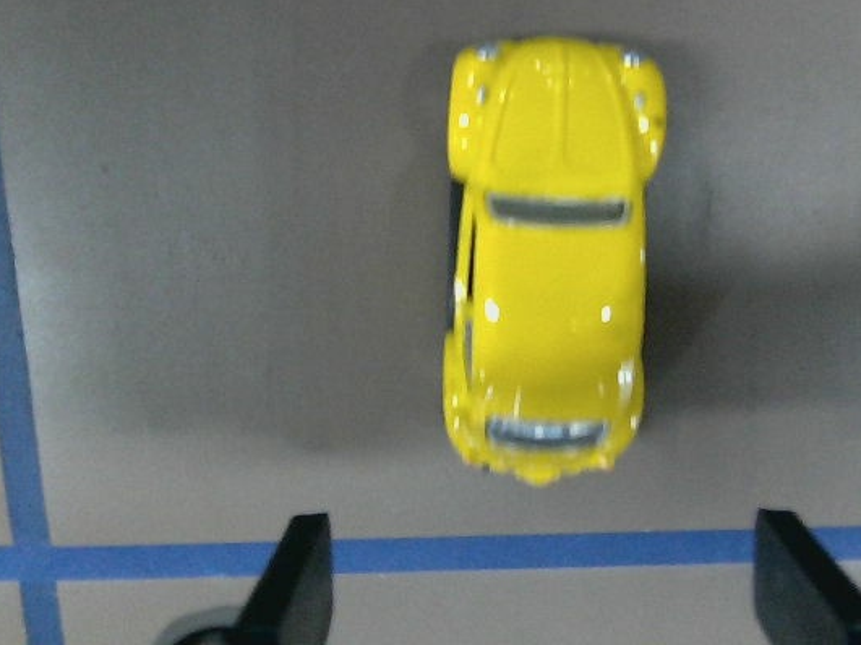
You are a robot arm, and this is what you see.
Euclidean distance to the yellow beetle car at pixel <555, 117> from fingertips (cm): 8.8
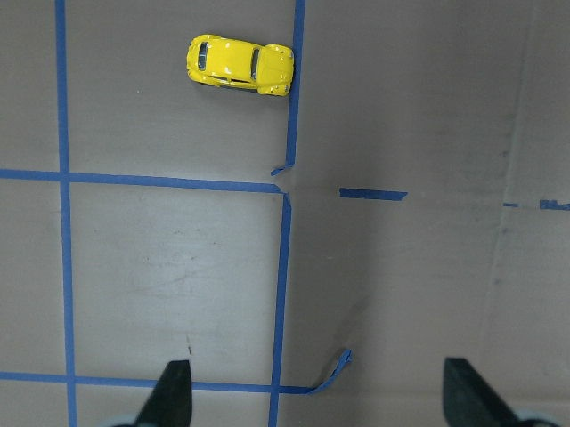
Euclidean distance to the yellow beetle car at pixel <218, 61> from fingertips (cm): 32.2
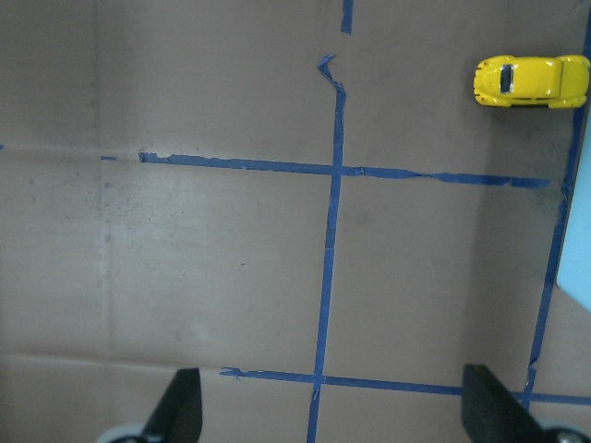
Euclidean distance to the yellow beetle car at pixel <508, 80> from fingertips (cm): 34.6
